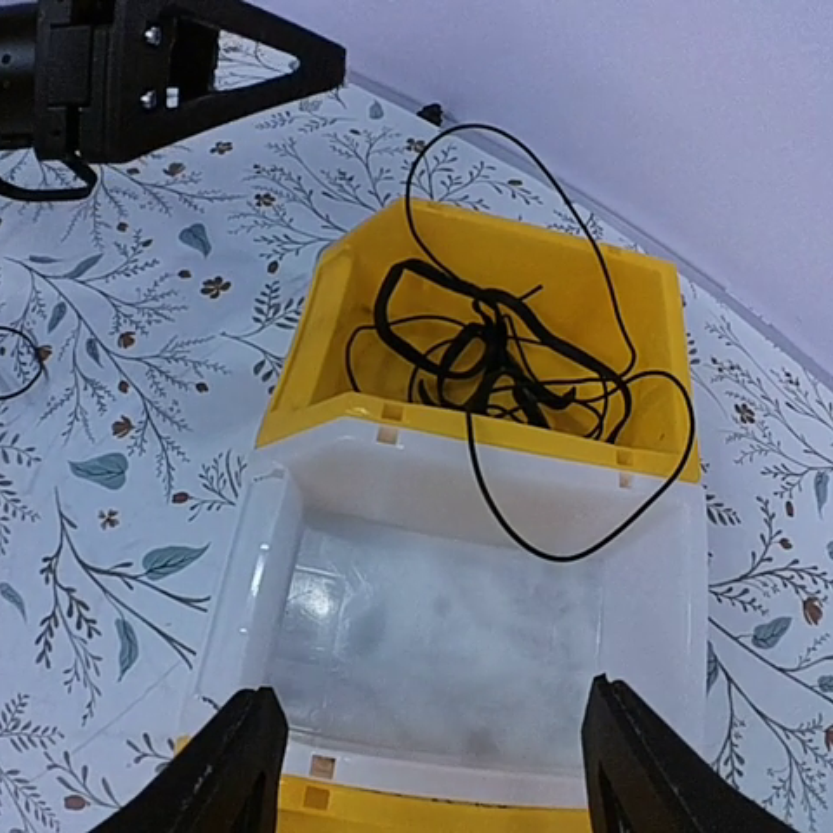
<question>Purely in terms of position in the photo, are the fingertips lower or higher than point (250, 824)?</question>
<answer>higher</answer>
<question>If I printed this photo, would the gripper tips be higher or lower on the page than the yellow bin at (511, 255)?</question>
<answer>lower</answer>
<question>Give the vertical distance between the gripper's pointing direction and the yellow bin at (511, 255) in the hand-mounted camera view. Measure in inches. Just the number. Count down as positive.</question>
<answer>-1.5</answer>
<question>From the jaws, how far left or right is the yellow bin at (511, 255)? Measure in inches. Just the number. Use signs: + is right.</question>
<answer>1.6</answer>
